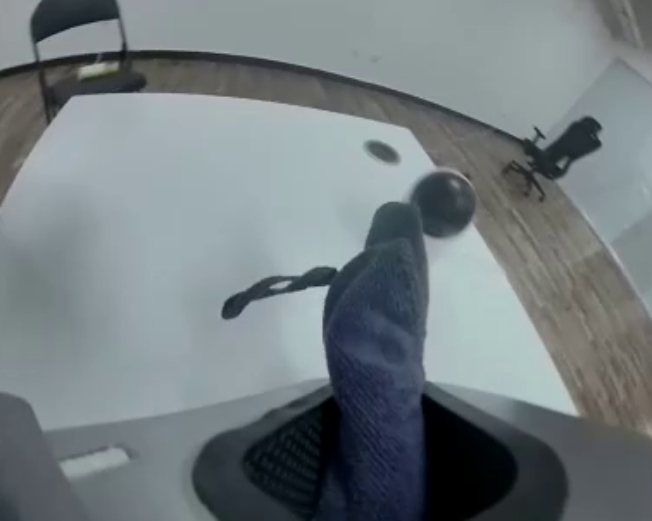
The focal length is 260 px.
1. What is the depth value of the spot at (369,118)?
The spot at (369,118) sits about 80.2 in away.
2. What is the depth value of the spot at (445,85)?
The spot at (445,85) sits about 96.5 in away.
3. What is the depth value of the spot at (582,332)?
The spot at (582,332) sits about 50.5 in away.
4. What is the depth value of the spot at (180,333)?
The spot at (180,333) sits about 6.7 in away.
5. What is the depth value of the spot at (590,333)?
The spot at (590,333) sits about 51.1 in away.
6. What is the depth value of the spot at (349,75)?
The spot at (349,75) sits about 89.6 in away.
